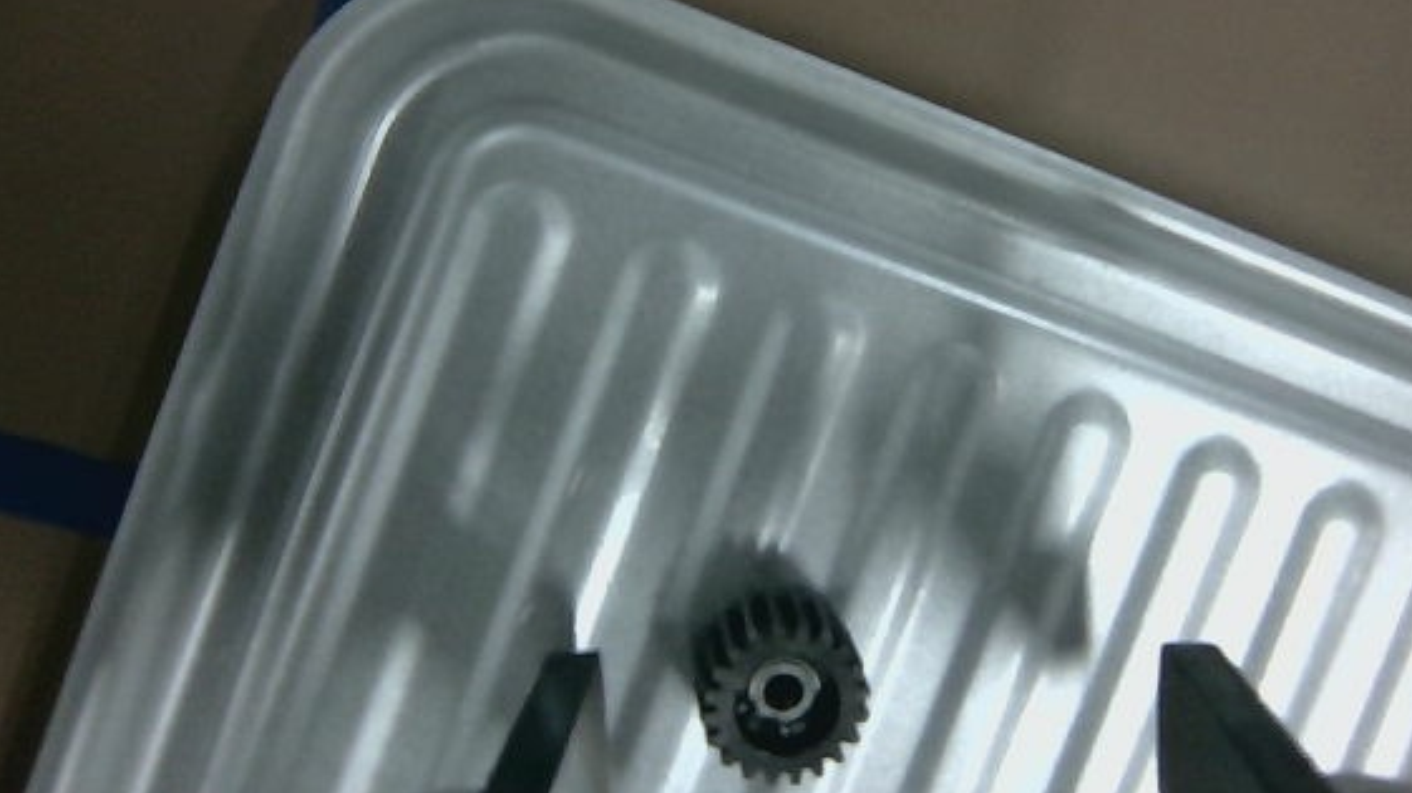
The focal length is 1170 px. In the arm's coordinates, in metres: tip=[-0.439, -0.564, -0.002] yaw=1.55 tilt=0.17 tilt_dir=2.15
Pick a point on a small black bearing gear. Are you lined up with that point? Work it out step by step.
Small black bearing gear: pixel (781, 688)
Spot straight below the gripper: (876, 695)
Gap right in the picture: about -0.014 m
Gap up in the picture: about 0.006 m
Picture right, in the arm's axes = (cos(yaw), sin(yaw)) = (cos(1.55), sin(1.55)) = (0.021, 1.000)
Picture up, in the arm's axes = (-sin(yaw), cos(yaw)) = (-1.000, 0.021)
Move = gap right * picture right + gap up * picture up = -0.014 * (0.021, 1.000) + 0.006 * (-1.000, 0.021) = (-0.006, -0.014) m
Target = tip + move = (-0.439, -0.564) + (-0.006, -0.014) = (-0.445, -0.578) m
Length of the move = sqrt((-0.006)^2 + (-0.014)^2) = 0.015 m
Lined up (within 0.02 m)? 0.015 < 0.02, so yes
